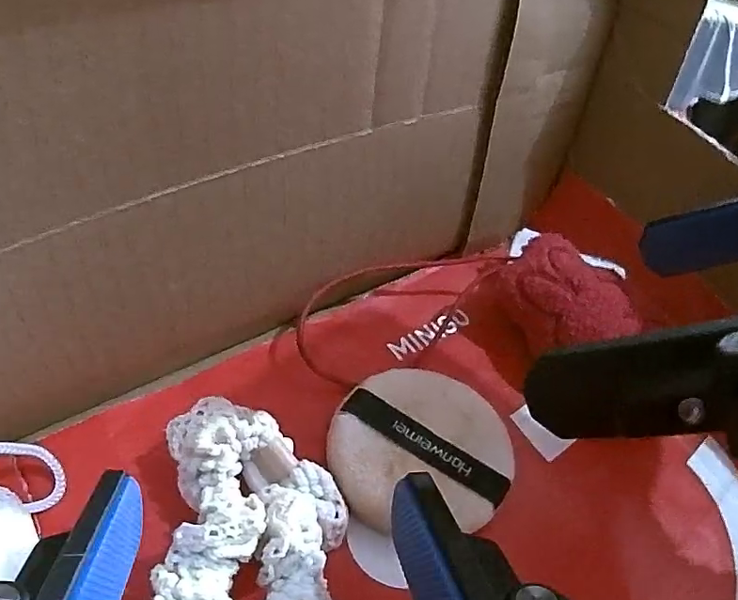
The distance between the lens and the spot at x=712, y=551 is 0.16 m.
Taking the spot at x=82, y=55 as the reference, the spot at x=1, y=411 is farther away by 0.04 m.
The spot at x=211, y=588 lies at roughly 0.11 m from the camera.
